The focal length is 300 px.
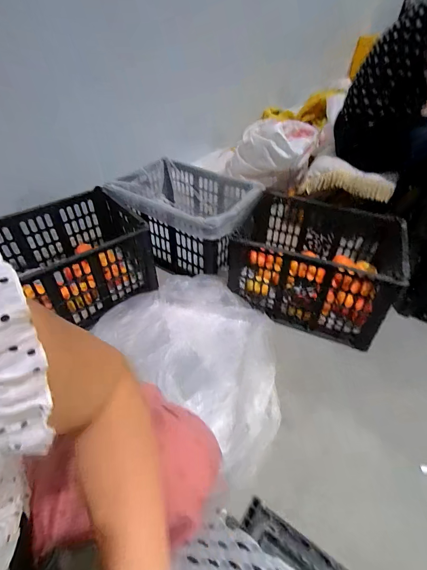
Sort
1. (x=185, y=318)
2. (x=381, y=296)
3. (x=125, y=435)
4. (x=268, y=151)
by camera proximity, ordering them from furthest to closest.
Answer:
(x=268, y=151)
(x=185, y=318)
(x=381, y=296)
(x=125, y=435)

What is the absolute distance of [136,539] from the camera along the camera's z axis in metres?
0.28

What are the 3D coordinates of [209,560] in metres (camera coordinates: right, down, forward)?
(-0.004, 0.366, 0.425)

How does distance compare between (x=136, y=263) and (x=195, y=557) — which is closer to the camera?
(x=195, y=557)

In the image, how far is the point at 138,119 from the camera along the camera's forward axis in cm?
148.0

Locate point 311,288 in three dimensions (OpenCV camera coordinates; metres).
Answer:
(0.282, 0.007, 0.862)

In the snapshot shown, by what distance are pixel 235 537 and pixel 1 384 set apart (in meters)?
0.43

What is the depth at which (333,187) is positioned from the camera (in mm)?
1140

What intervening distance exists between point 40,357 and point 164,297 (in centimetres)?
80.7

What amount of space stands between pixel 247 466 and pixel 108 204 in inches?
33.33

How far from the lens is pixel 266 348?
889 mm

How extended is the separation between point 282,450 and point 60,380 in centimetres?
58.1

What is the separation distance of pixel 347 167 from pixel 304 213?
0.962 ft

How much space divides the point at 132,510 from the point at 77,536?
132 millimetres

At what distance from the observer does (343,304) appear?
2.787 feet

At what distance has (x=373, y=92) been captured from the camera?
0.93 meters

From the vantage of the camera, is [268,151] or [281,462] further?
[268,151]

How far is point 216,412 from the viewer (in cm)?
76.1

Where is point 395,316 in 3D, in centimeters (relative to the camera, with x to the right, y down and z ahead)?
(58.6, 9.8, 96.9)

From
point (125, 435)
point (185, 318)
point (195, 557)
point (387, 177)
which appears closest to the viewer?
point (125, 435)

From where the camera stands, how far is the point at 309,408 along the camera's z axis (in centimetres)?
81.0

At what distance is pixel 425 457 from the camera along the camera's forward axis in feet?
2.27
